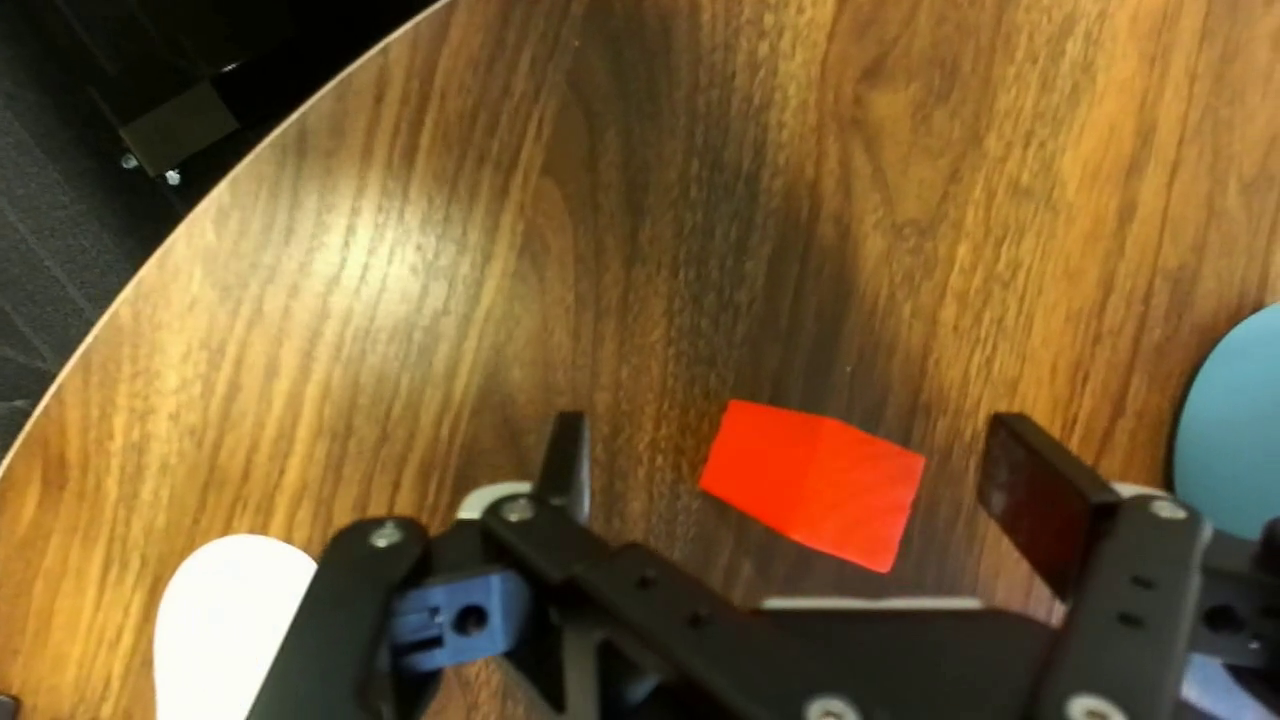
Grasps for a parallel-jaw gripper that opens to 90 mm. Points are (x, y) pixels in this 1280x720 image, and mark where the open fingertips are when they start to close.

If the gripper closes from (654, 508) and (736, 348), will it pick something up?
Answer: No

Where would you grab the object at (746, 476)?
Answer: [[764, 555], [831, 396]]

